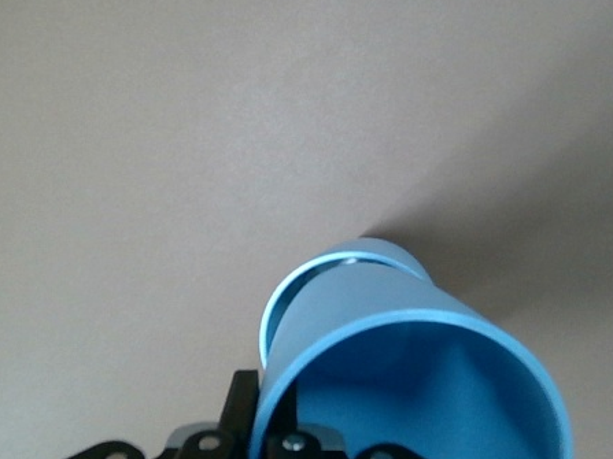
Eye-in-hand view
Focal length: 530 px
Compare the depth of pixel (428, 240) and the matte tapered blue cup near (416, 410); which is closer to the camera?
the matte tapered blue cup near (416, 410)
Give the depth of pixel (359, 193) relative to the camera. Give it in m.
0.311 m
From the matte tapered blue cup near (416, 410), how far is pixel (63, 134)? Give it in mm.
286 mm
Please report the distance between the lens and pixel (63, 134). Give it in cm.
35.3 cm
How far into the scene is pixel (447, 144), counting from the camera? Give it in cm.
29.4 cm
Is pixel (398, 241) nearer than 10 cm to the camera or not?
no
